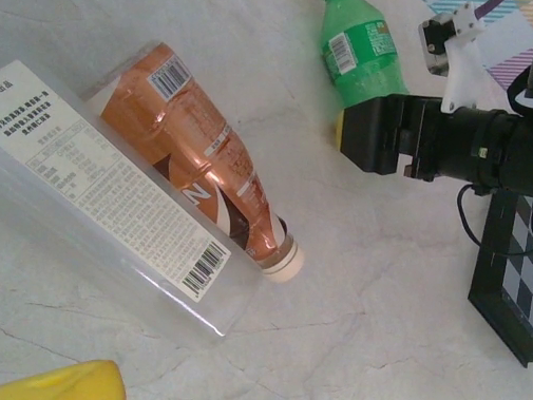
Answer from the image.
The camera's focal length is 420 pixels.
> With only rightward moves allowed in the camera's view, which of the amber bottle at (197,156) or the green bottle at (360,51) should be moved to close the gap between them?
the amber bottle
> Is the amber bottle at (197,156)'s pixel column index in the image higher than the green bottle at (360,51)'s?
no
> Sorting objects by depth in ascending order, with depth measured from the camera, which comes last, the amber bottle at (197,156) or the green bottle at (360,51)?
the green bottle
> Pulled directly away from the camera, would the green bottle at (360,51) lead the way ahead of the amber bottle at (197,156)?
yes
